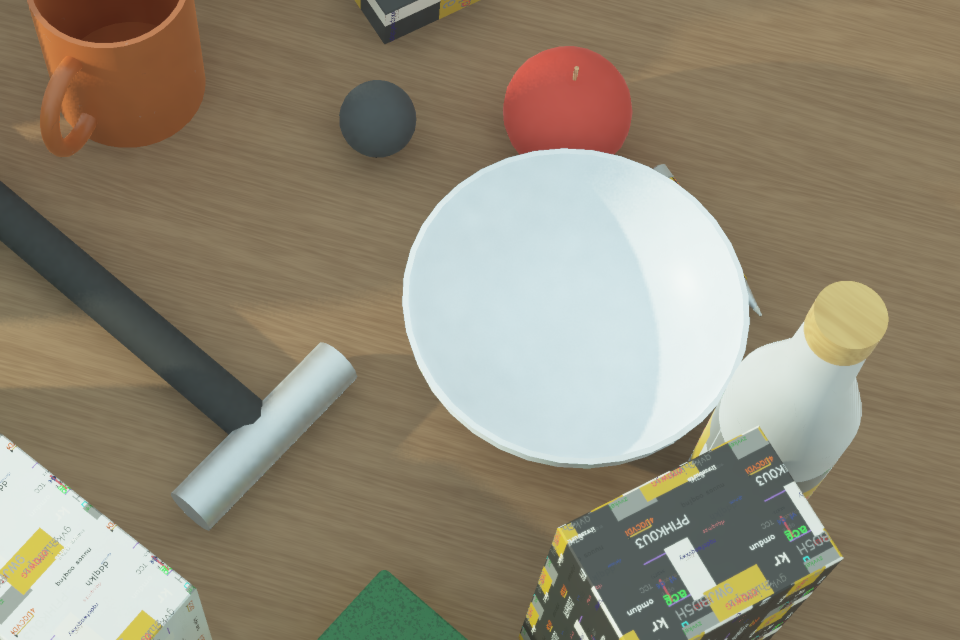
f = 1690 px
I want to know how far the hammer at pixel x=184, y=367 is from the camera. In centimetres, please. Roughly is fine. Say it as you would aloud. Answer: eighty-six centimetres
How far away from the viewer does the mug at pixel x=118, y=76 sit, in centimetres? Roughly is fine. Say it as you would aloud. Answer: eighty-eight centimetres
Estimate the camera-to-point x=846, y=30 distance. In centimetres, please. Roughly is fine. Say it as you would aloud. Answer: one hundred one centimetres
